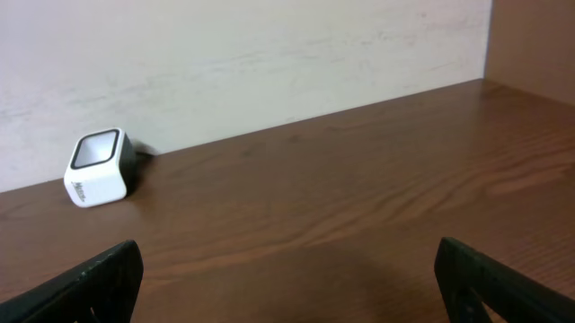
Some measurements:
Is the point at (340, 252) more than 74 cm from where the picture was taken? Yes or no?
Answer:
No
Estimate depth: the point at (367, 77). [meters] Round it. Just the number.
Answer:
0.60
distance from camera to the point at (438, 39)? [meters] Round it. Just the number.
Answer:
0.58
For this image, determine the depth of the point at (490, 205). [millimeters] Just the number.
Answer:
329
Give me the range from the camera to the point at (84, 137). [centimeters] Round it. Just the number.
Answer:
51
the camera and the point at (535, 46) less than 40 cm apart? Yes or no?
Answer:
No
